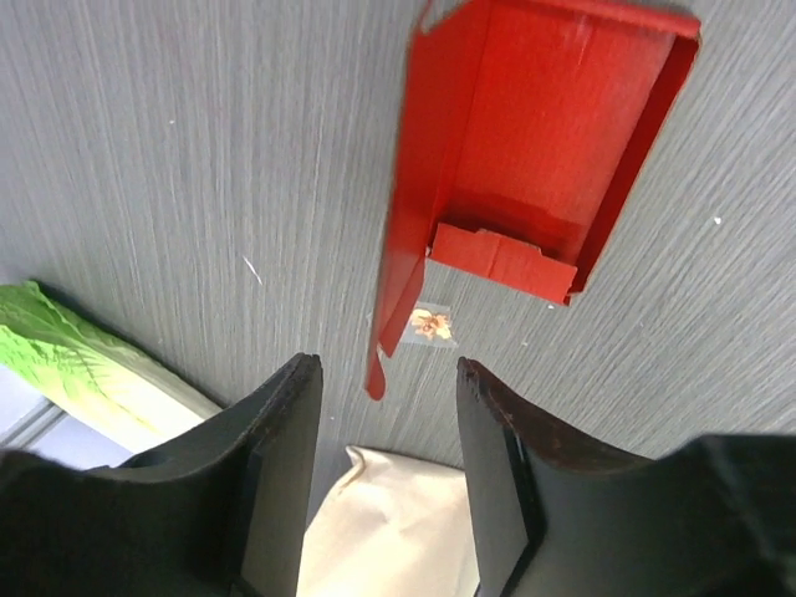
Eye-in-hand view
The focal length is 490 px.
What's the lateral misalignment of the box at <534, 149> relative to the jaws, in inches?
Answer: right 2.7
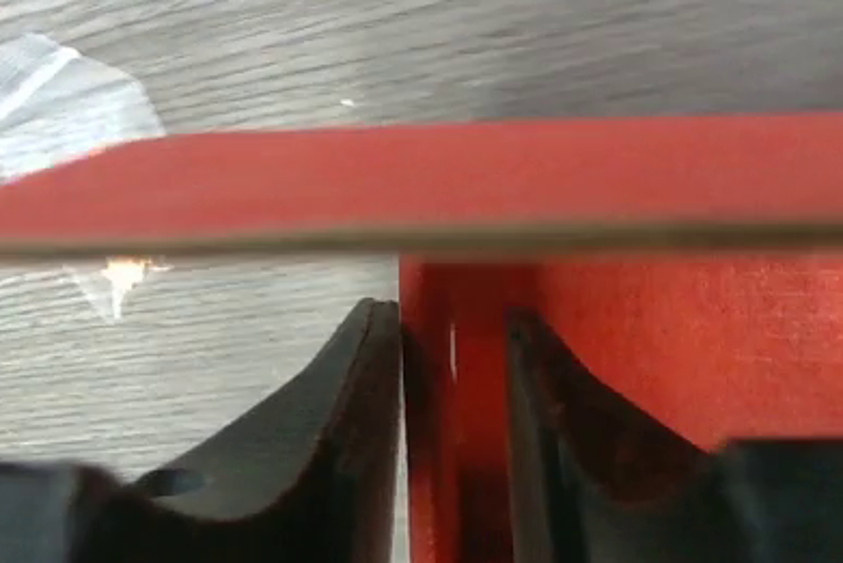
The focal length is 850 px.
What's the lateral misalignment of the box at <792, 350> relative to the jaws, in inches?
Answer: right 2.5
